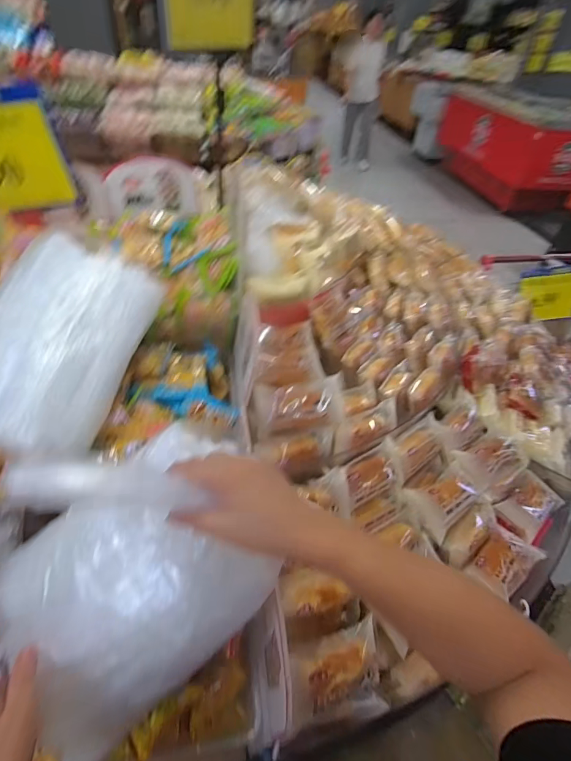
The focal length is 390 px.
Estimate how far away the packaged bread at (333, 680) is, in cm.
48.3
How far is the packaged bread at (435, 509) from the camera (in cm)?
62.6
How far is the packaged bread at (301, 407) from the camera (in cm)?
64.3
